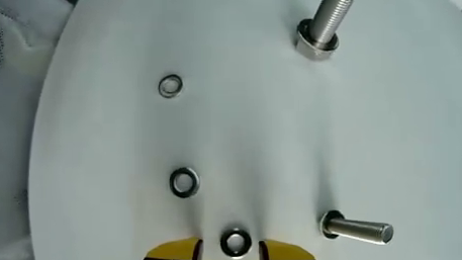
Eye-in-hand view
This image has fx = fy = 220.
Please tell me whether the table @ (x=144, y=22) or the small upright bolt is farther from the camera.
the table
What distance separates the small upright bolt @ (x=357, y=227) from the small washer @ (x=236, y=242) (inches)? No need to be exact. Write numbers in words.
three inches
